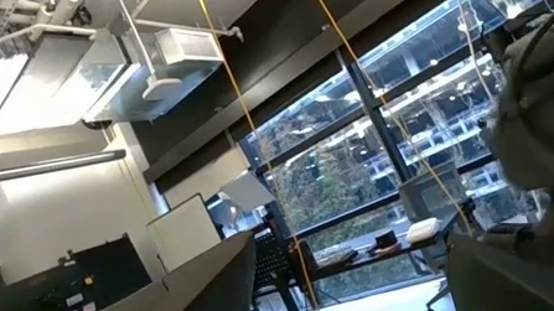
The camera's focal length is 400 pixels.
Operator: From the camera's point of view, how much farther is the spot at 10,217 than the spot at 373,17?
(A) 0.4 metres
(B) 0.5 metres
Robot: (B) 0.5 metres
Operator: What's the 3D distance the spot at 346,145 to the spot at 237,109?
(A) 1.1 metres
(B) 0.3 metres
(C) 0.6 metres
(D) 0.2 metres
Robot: (A) 1.1 metres
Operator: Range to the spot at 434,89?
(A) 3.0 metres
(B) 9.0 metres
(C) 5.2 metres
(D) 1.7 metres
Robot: (A) 3.0 metres
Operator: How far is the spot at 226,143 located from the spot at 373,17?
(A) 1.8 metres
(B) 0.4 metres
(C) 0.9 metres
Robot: (A) 1.8 metres
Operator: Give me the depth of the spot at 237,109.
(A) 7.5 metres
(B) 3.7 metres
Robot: (B) 3.7 metres
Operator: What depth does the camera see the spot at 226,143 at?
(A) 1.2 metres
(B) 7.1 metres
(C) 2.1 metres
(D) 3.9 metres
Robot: (D) 3.9 metres
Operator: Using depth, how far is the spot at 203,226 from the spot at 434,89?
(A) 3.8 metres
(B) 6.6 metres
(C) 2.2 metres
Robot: (C) 2.2 metres
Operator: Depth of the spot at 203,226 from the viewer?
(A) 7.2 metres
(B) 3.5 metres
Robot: (B) 3.5 metres
